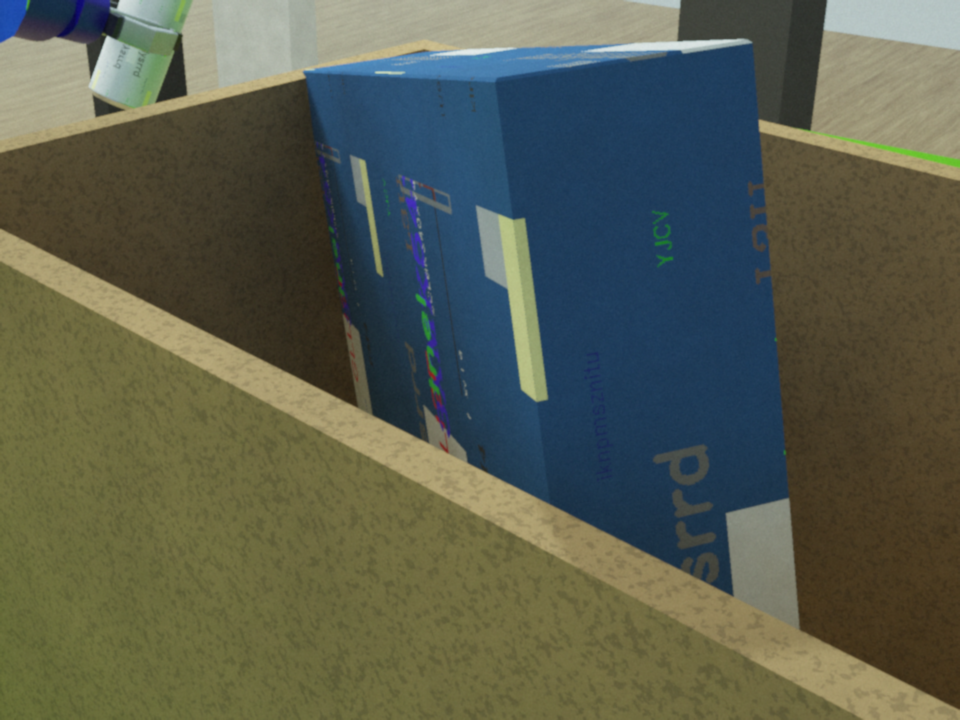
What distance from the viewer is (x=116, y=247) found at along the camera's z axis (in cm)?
48.5

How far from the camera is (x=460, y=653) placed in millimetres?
268

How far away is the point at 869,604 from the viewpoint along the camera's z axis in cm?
50.4

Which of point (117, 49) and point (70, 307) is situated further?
point (117, 49)

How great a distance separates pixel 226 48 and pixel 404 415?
3.580 m

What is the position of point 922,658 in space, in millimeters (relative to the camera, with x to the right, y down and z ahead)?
(167, 113, 495)

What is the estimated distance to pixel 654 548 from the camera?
0.292 metres

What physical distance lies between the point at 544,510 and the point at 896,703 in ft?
0.245

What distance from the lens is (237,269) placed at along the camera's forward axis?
531 mm

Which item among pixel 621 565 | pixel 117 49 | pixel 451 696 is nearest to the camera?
pixel 621 565

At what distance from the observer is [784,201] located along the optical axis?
0.470 meters

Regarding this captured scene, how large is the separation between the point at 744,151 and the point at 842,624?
295mm

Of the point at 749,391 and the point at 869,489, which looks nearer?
the point at 749,391

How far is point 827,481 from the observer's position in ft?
1.635

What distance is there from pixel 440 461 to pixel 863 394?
10.04 inches

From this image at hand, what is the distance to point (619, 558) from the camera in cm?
23.7

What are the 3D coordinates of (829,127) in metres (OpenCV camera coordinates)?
(1.051, -0.699, 3.935)
